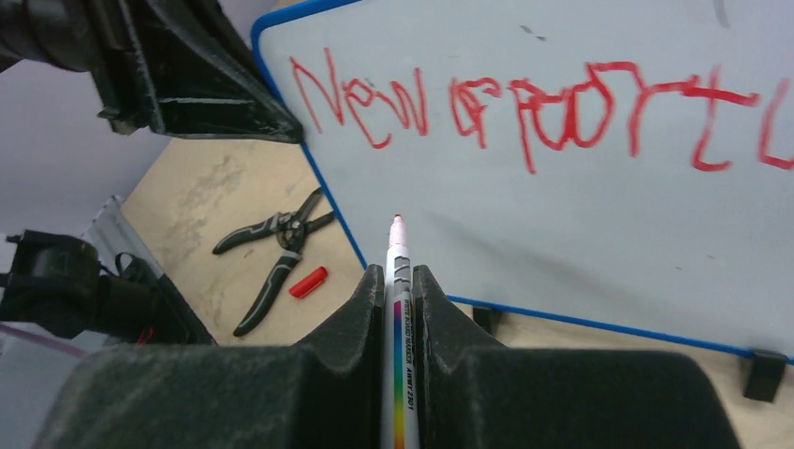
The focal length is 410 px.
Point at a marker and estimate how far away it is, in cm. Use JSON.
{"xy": [398, 295], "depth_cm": 11.1}
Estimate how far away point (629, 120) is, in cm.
15.9
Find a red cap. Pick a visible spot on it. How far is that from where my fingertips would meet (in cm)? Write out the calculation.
Where the fingertips would meet: pixel (399, 302), depth ≈ 14.8 cm
Red cap: pixel (313, 281), depth ≈ 38.8 cm
Ahead = object depth - fingertip depth = 38.8 - 14.8 = 24.0 cm
Right of the fingertips ≈ -8.5 cm
Down from the fingertips ≈ 2.2 cm
Straight-line distance = sqrt(ahead^2 + right^2 + down^2) = sqrt(24.0^2 + (-8.5)^2 + 2.2^2) = 25.6 cm
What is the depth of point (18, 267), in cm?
37.0
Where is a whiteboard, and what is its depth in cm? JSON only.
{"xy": [566, 130], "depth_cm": 17.4}
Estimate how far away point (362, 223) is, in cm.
28.8
